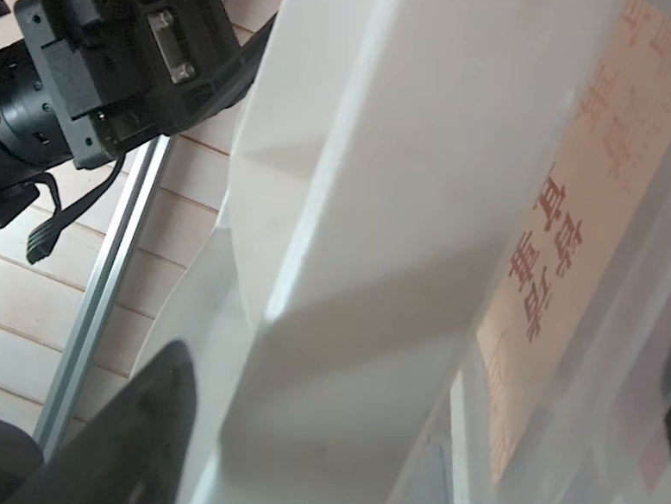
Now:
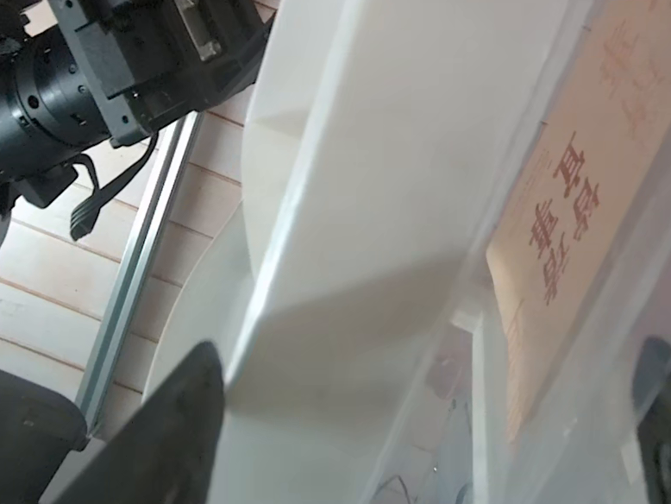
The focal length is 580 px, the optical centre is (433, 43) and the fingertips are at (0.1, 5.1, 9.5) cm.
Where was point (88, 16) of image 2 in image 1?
[56, 33]
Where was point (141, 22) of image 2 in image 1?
[112, 41]
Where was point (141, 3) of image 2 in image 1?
[113, 22]
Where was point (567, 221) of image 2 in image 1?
[548, 256]
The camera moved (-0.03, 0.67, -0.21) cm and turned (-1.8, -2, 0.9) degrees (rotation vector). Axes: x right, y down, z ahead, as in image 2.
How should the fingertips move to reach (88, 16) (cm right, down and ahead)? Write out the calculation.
Match in image 1: (56, 33)
Lens distortion: small, but non-square pixels can throw off triangulation
Depth ~ 21.8 cm
Right of the camera = (x - centre x) * depth / focal length = (88 - 433) * 21.8 / 580 = -13.0 cm
Down from the camera = (y - centre y) * depth / focal length = (16 - 43) * 21.8 / 580 = -1.0 cm
Offset = (right, down, depth) - fingertips = (-13.0, -1.0, 21.8) - (0.1, 5.1, 9.5) = (-13.1, -6.1, 12.3) cm
Would closing now pinch that exact spot? no
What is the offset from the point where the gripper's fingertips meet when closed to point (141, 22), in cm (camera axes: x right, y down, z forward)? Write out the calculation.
Match in image 1: (112, 41)
Lens distortion: small, but non-square pixels can throw off triangulation
Depth ~ 22.5 cm
Right of the camera = (x - centre x) * depth / focal length = (141 - 433) * 22.5 / 580 = -11.3 cm
Down from the camera = (y - centre y) * depth / focal length = (22 - 43) * 22.5 / 580 = -0.8 cm
Offset = (right, down, depth) - fingertips = (-11.3, -0.8, 22.5) - (0.1, 5.1, 9.5) = (-11.4, -5.9, 13.0) cm
Would closing now pinch that exact spot? no
